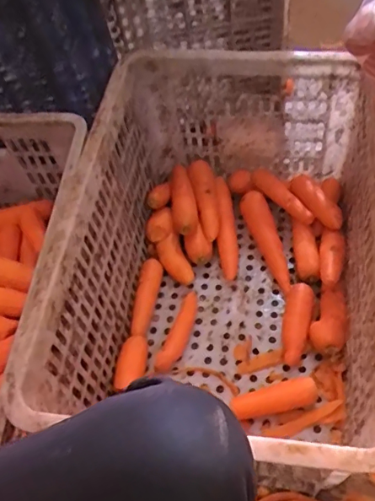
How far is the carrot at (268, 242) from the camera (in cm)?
79.8
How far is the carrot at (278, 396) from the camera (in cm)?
67.2
